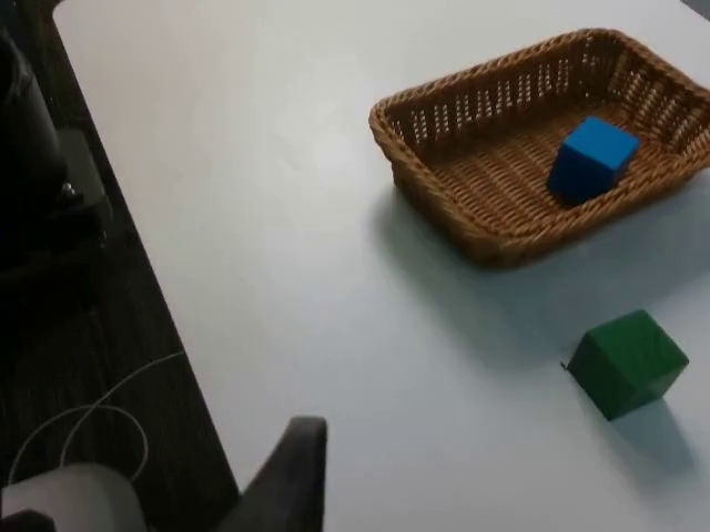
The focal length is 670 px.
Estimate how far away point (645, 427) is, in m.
0.478
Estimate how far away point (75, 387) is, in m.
1.386
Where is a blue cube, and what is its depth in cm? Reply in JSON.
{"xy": [594, 161], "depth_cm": 55.4}
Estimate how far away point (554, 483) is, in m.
0.449
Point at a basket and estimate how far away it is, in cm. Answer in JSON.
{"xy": [444, 212], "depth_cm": 51.4}
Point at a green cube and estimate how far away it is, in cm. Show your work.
Position in the image: (629, 361)
Opposite edges: (587, 394), (665, 331)
Size in the image = sqrt((665 - 587)^2 + (394 - 331)^2) = 100 px
True size ≈ 6.8 cm
Distance = focal length * true size / size in the image = 670 * 6.8 / 100 = 45.6 cm
